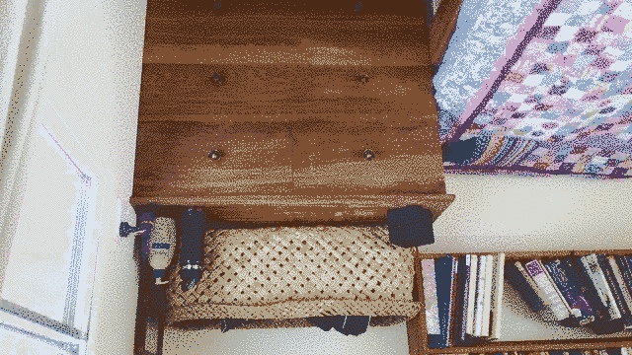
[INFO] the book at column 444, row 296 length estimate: 0.8 feet
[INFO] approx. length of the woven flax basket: 1.8 feet
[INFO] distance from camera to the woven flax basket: 5.2 feet
